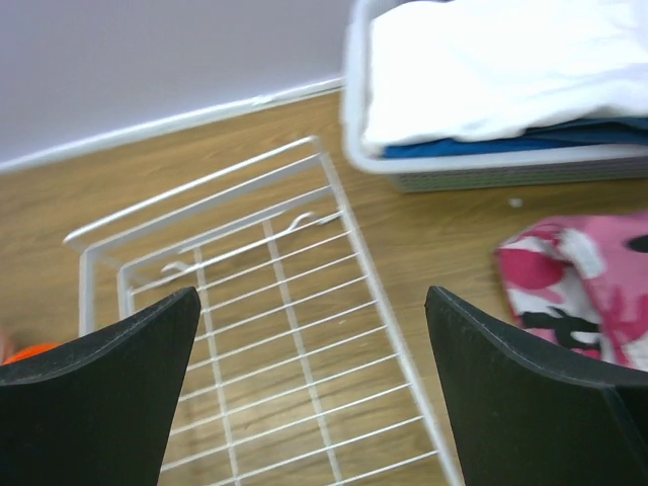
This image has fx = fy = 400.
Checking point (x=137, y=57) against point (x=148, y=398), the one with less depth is point (x=148, y=398).
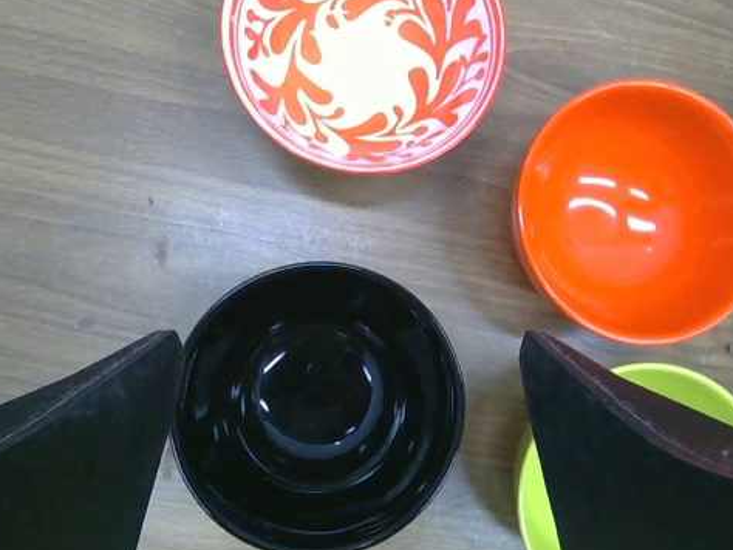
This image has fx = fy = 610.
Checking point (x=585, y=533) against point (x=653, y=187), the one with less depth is point (x=585, y=533).
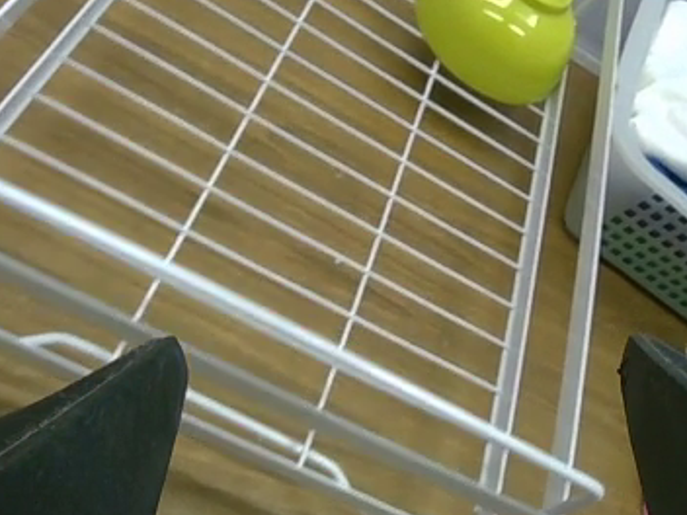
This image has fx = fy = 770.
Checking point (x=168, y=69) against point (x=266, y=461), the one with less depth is point (x=266, y=461).
